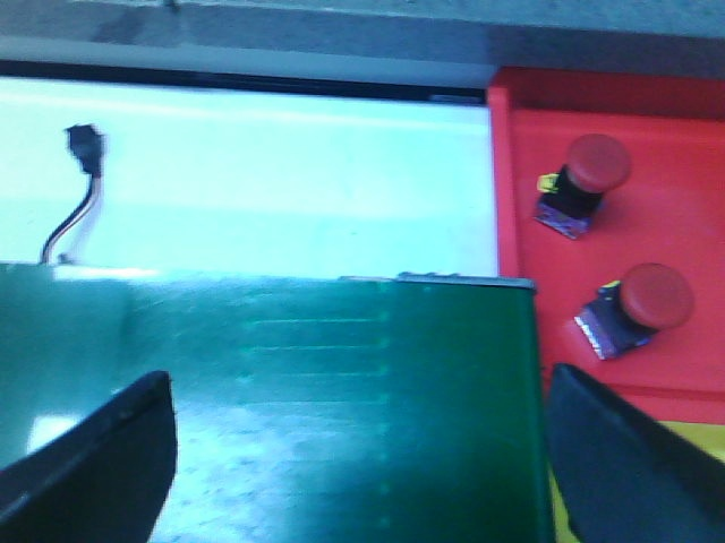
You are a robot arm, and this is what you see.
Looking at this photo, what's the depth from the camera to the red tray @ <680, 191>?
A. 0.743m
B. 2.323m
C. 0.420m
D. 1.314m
C. 0.420m
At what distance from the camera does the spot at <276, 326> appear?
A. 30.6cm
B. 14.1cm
A. 30.6cm
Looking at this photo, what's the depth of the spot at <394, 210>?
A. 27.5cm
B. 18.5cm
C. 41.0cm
C. 41.0cm
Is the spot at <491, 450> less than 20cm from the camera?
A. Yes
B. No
B. No
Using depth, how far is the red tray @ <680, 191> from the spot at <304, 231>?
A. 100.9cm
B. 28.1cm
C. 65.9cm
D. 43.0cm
B. 28.1cm
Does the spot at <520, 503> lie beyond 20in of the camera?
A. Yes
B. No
B. No
